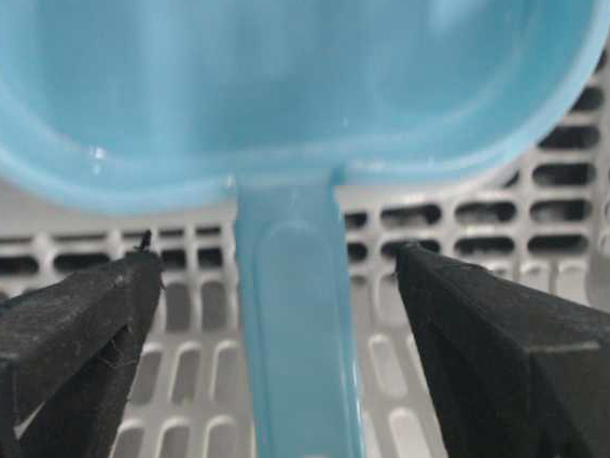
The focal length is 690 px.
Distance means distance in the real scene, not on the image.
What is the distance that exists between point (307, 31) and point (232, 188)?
0.159ft

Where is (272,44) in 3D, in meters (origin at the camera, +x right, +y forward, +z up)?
(-0.008, 0.173, 0.046)

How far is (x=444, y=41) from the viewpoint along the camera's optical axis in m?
0.170

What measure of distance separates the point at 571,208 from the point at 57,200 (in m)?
0.189

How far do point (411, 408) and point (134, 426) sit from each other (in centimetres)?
9.3

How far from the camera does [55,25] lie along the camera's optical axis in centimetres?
16.5

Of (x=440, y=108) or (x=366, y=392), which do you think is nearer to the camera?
(x=440, y=108)

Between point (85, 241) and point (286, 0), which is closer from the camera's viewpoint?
point (286, 0)

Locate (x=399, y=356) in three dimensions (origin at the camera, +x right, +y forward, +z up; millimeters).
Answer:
(34, 250, -46)

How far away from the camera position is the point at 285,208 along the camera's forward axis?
151mm

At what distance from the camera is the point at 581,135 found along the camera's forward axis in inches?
9.67

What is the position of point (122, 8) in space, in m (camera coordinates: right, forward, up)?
(-0.045, 0.168, 0.055)

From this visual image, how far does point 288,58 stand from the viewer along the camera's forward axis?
17.3 centimetres

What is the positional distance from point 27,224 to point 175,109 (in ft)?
0.170

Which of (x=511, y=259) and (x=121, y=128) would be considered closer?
(x=121, y=128)

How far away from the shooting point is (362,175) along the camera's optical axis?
0.491 feet

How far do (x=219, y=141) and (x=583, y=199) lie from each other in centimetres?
14.9

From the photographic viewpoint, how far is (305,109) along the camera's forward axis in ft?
0.571

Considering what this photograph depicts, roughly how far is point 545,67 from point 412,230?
0.108 m

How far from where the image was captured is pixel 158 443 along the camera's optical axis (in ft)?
0.725

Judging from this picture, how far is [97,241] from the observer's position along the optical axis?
0.246 metres
